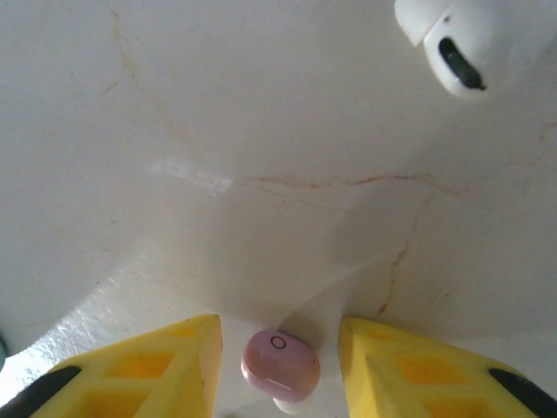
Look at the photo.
What's the distance from my viewpoint to the pink earbud at (x=280, y=366)? Reply in plain English.
=> The distance from the camera to the pink earbud at (x=280, y=366) is 0.089 m.
Need to know if the surface at (x=263, y=151) is further from the camera than the white earbud at (x=457, y=39). Write 1 for yes and 0 for no.
=> 1
What's the camera's distance to the surface at (x=216, y=373)? Reply in plain English.
=> The camera sees the surface at (x=216, y=373) at a depth of 0.087 m.
Need depth of the surface at (x=184, y=214) from the camera. Reply in plain English.
=> The estimated depth of the surface at (x=184, y=214) from the camera is 0.087 m.
Does the surface at (x=385, y=353) fall at a range of less than 0.1 m from the camera? Write 1 for yes and 0 for no.
=> 1
If I'm looking through this camera, how far away is the surface at (x=126, y=326)? Reply in plain English.
=> From the look of it, the surface at (x=126, y=326) is 0.115 m from the camera.
From where this photo was taken, how far away is the surface at (x=400, y=90)? Reply in plain English.
=> From the viewpoint of this photo, the surface at (x=400, y=90) is 0.062 m away.
